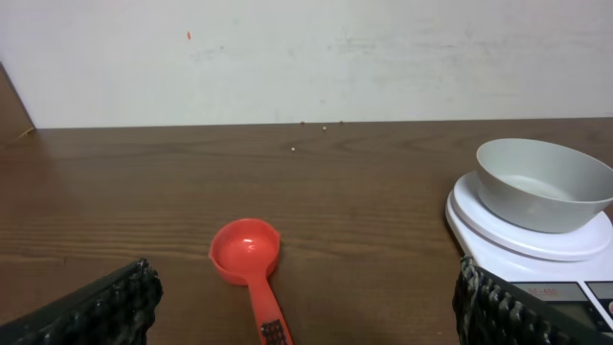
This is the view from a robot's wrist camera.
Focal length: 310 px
* **TCP to the pale blue-grey bowl at (x=542, y=182) along tool axis:** 23.3 cm
* **viewer distance to the red scoop at (x=248, y=258):** 30.0 cm
* **left or right the white scale at (x=522, y=239):** Right
* **the pale blue-grey bowl at (x=542, y=182) lateral offset from jaws:** Right 26.0 cm
